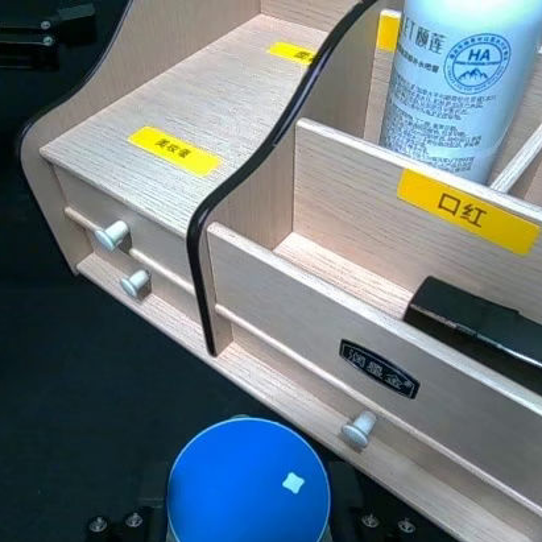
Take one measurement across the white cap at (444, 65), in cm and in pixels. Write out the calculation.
Real span ≈ 4.4 cm
Edge pixels: (398, 48), (524, 94)
Span in pixels = √((524 - 398)² + (94 - 48)²) = 134 px
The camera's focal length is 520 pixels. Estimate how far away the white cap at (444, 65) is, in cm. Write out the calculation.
Depth = focal length · real span / span in pixels = 520 · 4.4 / 134 = 17.1 cm
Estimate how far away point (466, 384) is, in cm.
15.4
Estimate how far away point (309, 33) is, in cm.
29.9
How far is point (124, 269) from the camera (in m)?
0.294
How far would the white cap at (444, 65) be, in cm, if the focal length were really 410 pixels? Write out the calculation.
Depth = focal length · real span / span in pixels = 410 · 4.4 / 134 = 13.5 cm
